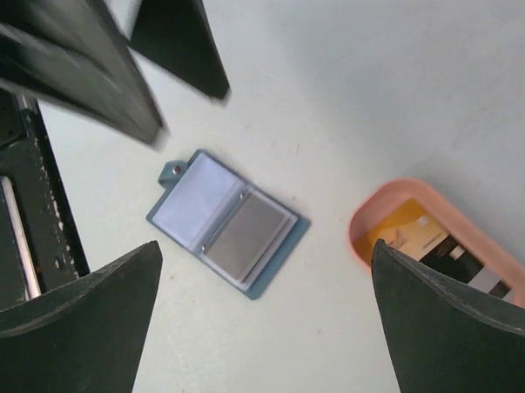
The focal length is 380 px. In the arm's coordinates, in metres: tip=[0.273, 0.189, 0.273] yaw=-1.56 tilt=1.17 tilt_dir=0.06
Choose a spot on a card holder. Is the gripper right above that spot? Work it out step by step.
Card holder: at (192, 204)
Going straight down, the gripper lands at: (292, 290)
Gap right in the picture ≈ -0.110 m
Gap up in the picture ≈ 0.094 m
Picture right, in the arm's axes = (cos(yaw), sin(yaw)) = (cos(-1.56), sin(-1.56)) = (0.011, -1.000)
Picture up, in the arm's axes = (-sin(yaw), cos(yaw)) = (1.000, 0.011)
Move = gap right × picture right + gap up × picture up = -0.110 × (0.011, -1.000) + 0.094 × (1.000, 0.011) = (0.093, 0.111) m
Goal = tip + move = (0.273, 0.189) + (0.093, 0.111) = (0.366, 0.300) m
Distance to move = √(0.093² + 0.111²) = 0.145 m
Lined up (within 0.02 m)? 0.145 ≥ 0.02, so no
